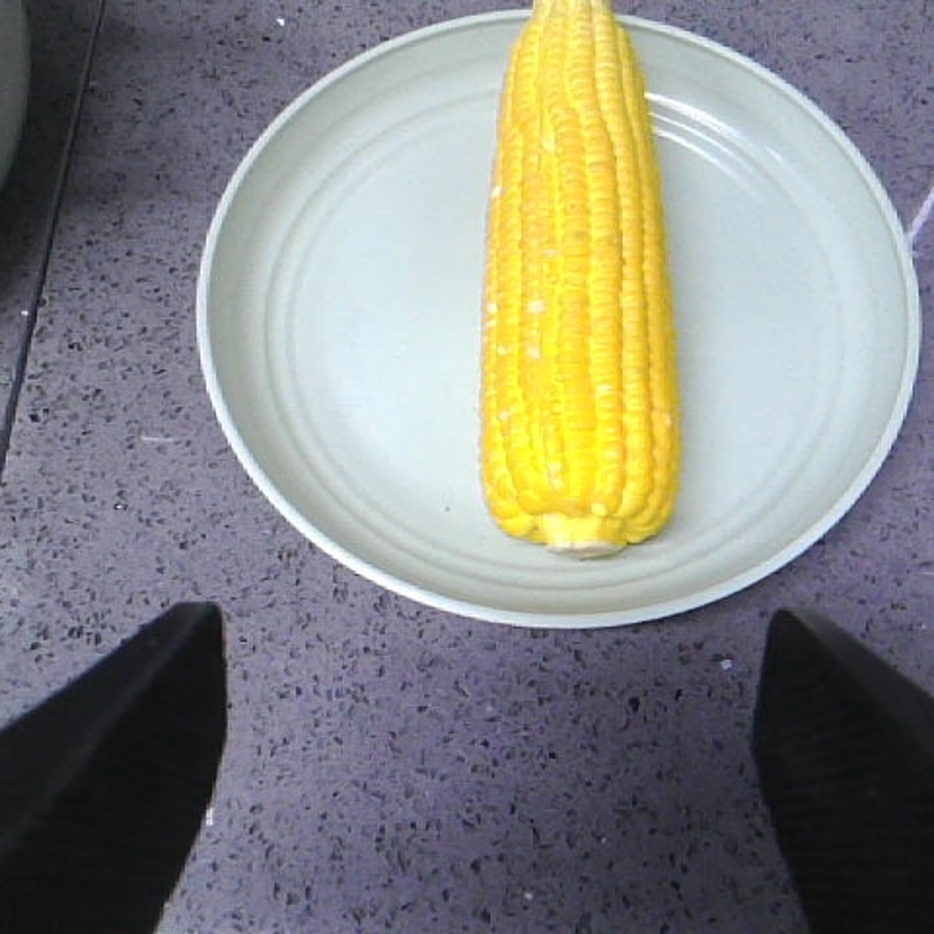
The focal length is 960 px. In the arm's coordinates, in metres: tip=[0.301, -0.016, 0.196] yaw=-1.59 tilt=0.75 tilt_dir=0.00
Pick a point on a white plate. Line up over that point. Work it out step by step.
White plate: at (339, 273)
Where the gripper would land: (497, 747)
Gap right in the picture ≈ -0.049 m
Gap up in the picture ≈ 0.133 m
Picture right, in the arm's axes = (cos(yaw), sin(yaw)) = (cos(-1.59), sin(-1.59)) = (-0.019, -1.000)
Picture up, in the arm's axes = (-sin(yaw), cos(yaw)) = (1.000, -0.019)
Move = gap right × picture right + gap up × picture up = -0.049 × (-0.019, -1.000) + 0.133 × (1.000, -0.019) = (0.134, 0.046) m
Target = tip + move = (0.301, -0.016) + (0.134, 0.046) = (0.435, 0.030) m
Length of the move = √(0.134² + 0.046²) = 0.142 m
Lined up before the move (within 0.02 m)? 0.142 ≥ 0.02, so no
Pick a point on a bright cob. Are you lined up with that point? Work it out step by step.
Bright cob: at (576, 360)
Where the gripper would land: (497, 747)
Gap right in the picture ≈ 0.017 m
Gap up in the picture ≈ 0.085 m
Picture right, in the arm's axes = (cos(yaw), sin(yaw)) = (cos(-1.59), sin(-1.59)) = (-0.019, -1.000)
Picture up, in the arm's axes = (-sin(yaw), cos(yaw)) = (1.000, -0.019)
Move = gap right × picture right + gap up × picture up = 0.017 × (-0.019, -1.000) + 0.085 × (1.000, -0.019) = (0.085, -0.019) m
Target = tip + move = (0.301, -0.016) + (0.085, -0.019) = (0.386, -0.035) m
Length of the move = √(0.085² + (-0.019)²) = 0.087 m
Lined up (within 0.02 m)? 0.087 ≥ 0.02, so no
